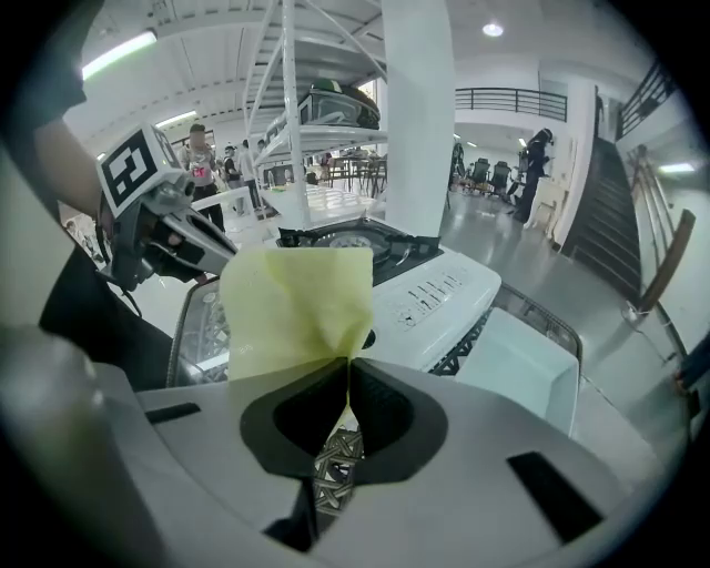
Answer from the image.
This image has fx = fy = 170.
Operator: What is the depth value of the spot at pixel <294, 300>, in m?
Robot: 0.106 meters
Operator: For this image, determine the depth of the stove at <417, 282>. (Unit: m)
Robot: 0.186 meters
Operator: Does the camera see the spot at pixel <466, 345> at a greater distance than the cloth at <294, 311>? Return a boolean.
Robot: True
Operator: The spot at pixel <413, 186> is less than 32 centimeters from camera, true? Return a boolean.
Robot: False
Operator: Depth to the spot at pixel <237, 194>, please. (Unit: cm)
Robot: 152.3 centimeters
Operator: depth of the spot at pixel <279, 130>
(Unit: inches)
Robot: 35.7 inches
